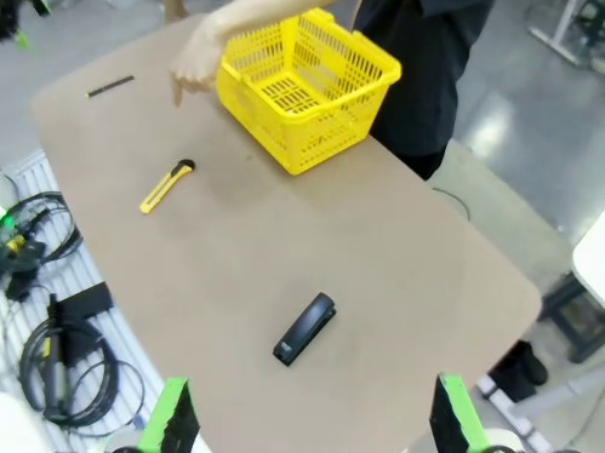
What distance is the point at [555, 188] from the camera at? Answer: 207 cm
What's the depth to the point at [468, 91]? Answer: 245 cm
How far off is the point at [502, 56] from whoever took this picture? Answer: 271 cm
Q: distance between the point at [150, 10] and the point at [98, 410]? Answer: 303 cm
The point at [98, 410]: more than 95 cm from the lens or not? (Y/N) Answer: N
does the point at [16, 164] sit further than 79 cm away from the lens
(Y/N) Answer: Y
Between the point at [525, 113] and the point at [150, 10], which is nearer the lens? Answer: the point at [525, 113]
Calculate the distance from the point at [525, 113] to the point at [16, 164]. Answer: 259 cm
